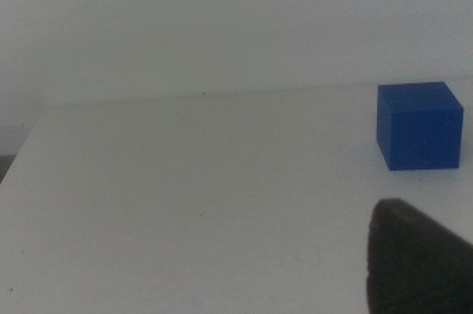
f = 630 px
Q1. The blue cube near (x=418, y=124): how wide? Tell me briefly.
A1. Best guess: 6.2 centimeters.

